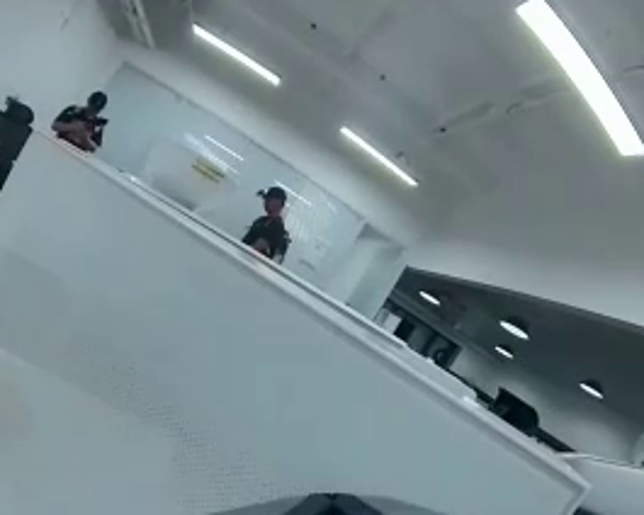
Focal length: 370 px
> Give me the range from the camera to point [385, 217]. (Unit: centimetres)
Approximately 577.0 centimetres
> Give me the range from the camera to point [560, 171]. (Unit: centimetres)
Approximately 398.1 centimetres
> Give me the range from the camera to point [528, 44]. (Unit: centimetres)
Approximately 283.9 centimetres
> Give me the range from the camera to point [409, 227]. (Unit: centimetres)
Approximately 585.1 centimetres
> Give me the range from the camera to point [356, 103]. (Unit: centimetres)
Approximately 530.5 centimetres
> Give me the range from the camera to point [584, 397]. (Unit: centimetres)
Approximately 431.3 centimetres
